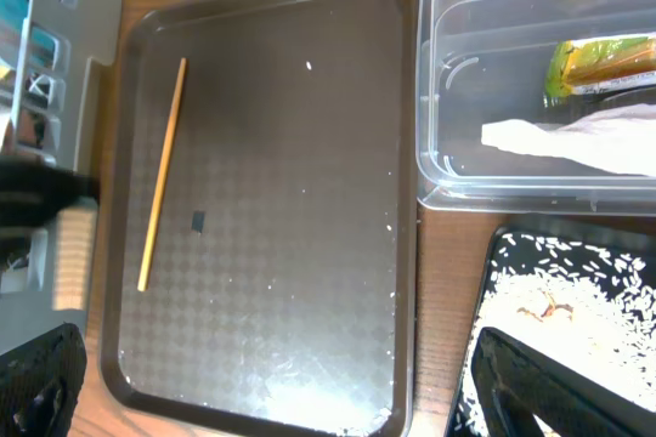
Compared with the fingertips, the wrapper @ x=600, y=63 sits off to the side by 0.212 metres right.
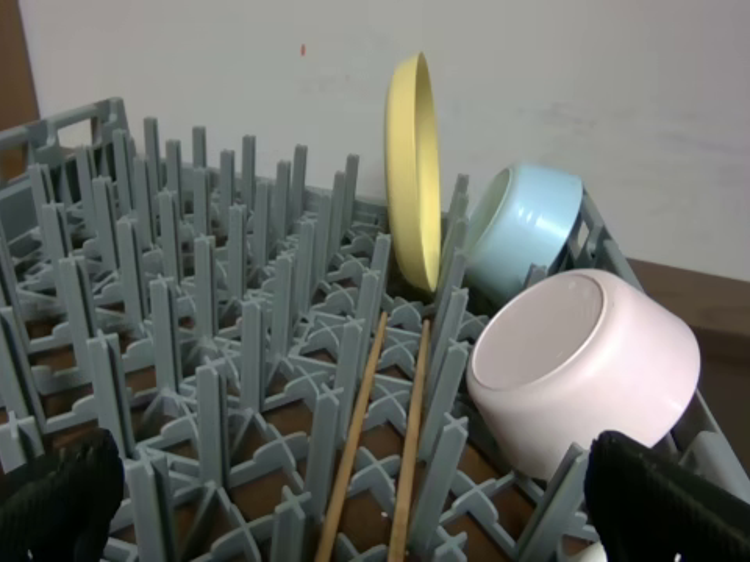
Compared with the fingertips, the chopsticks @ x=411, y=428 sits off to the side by 0.038 metres right.
